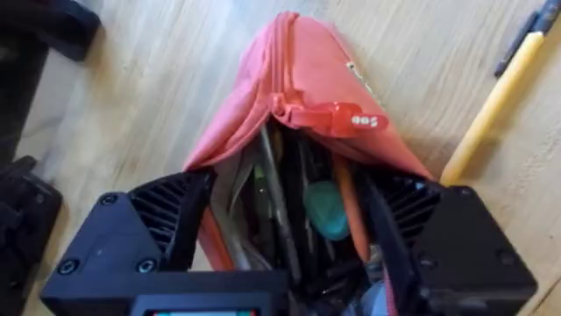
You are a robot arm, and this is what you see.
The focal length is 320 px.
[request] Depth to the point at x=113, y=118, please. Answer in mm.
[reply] 290 millimetres
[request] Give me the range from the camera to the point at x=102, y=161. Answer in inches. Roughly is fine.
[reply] 12 inches
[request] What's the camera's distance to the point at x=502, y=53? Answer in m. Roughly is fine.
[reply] 0.21 metres
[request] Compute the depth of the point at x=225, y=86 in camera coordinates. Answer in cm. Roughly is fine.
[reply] 26 centimetres
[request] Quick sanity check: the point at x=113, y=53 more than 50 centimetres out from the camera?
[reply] no
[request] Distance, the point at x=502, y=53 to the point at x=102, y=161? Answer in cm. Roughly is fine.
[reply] 33 centimetres
